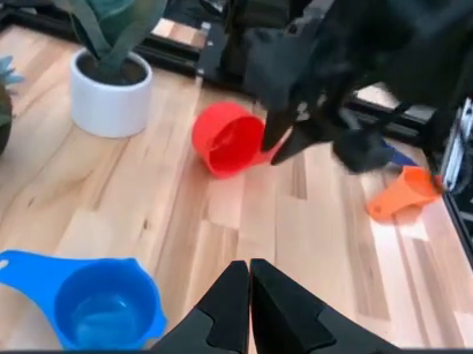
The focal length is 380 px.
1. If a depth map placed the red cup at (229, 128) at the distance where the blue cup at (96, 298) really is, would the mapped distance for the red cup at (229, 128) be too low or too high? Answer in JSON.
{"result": "too low"}
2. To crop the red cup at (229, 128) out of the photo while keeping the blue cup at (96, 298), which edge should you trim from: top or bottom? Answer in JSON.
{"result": "top"}
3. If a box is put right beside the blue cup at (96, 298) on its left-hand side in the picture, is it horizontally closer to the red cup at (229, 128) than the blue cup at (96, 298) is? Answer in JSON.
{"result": "no"}
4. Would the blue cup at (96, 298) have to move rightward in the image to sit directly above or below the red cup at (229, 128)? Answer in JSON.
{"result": "yes"}
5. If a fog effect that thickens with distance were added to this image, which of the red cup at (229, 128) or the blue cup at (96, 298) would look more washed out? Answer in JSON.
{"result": "the red cup"}
